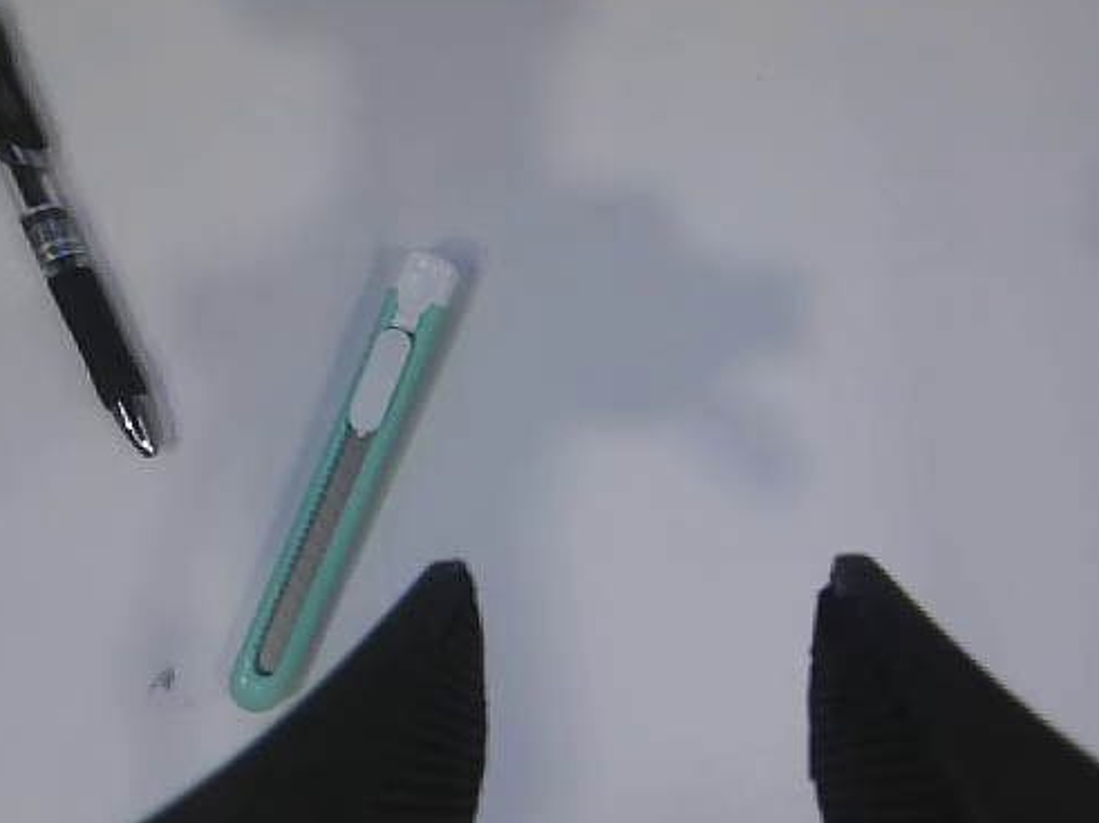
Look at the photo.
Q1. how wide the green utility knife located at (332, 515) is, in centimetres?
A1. 1.7 centimetres

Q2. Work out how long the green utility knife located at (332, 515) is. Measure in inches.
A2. 5.0 inches

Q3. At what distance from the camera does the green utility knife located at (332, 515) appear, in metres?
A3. 0.291 metres

